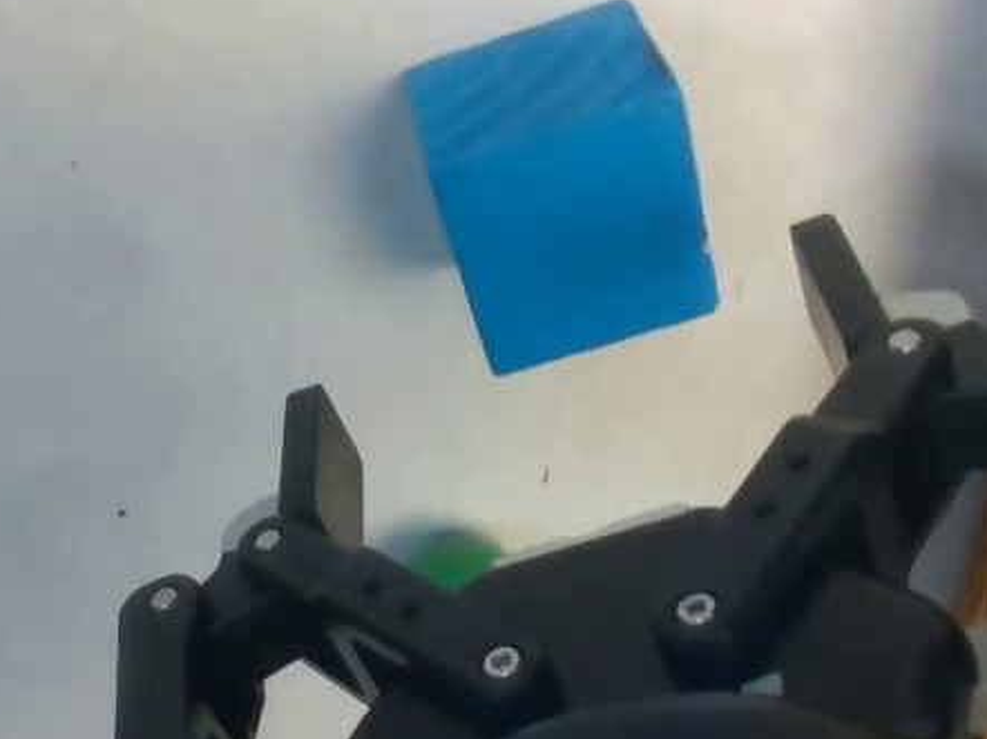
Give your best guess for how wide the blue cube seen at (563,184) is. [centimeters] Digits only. 4.9
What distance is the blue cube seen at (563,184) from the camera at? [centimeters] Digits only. 25.8
